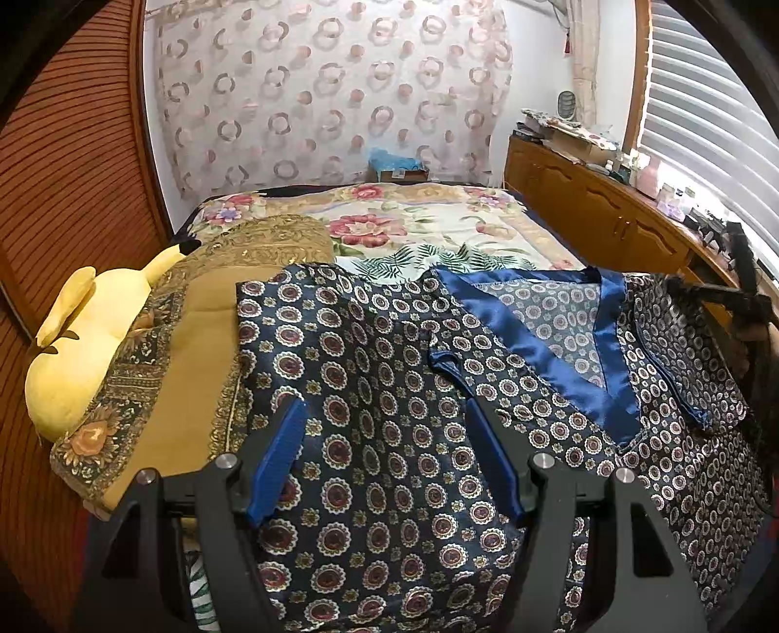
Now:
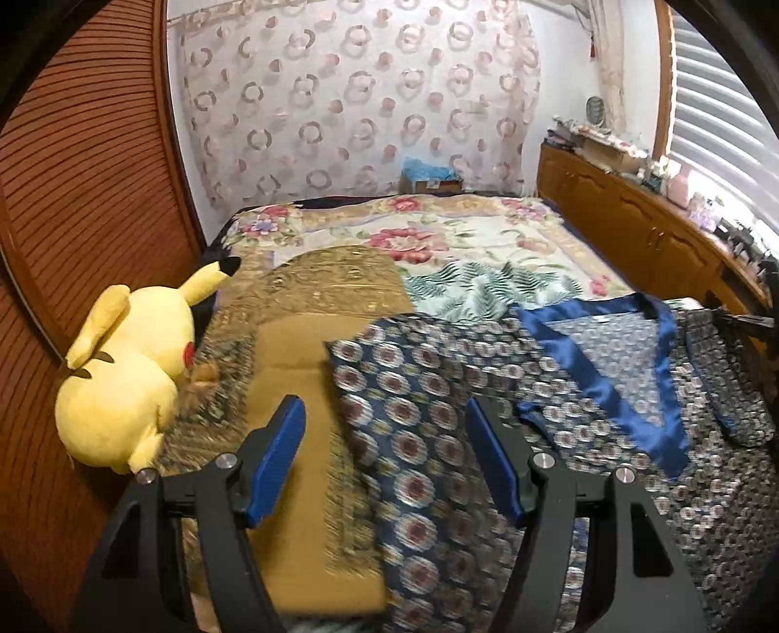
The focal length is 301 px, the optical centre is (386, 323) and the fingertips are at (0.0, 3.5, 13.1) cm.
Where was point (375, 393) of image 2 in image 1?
[270, 321]
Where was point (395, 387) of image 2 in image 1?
[291, 318]
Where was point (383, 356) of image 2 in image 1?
[286, 294]
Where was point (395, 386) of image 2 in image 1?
[291, 317]
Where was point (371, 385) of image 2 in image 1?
[268, 315]
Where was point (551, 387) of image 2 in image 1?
[473, 342]
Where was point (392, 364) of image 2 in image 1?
[294, 300]
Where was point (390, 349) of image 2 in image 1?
[294, 288]
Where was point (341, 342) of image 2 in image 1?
[250, 281]
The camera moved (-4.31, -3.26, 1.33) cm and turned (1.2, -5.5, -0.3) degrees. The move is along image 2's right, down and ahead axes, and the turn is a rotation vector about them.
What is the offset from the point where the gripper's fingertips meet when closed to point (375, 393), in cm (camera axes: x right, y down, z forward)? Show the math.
In image 1: (270, 321)
Lens distortion: too large to triangulate
Depth by eye ~ 14.5 cm
Right of the camera = (x - centre x) * depth / focal length = (375 - 386) * 14.5 / 301 = -0.5 cm
Down from the camera = (y - centre y) * depth / focal length = (393 - 323) * 14.5 / 301 = 3.4 cm
Offset = (right, down, depth) - fingertips = (-0.5, 3.4, 14.5) - (0.0, 3.5, 13.1) = (-0.5, -0.1, 1.4) cm
Would closing now pinch that exact spot? maybe
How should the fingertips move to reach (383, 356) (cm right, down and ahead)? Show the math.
In image 1: (286, 294)
Lens distortion: too large to triangulate
Depth by eye ~ 16.7 cm
Right of the camera = (x - centre x) * depth / focal length = (383 - 386) * 16.7 / 301 = -0.2 cm
Down from the camera = (y - centre y) * depth / focal length = (356 - 323) * 16.7 / 301 = 1.8 cm
Offset = (right, down, depth) - fingertips = (-0.2, 1.8, 16.7) - (0.0, 3.5, 13.1) = (-0.2, -1.7, 3.6) cm
Would closing now pinch that exact spot? no
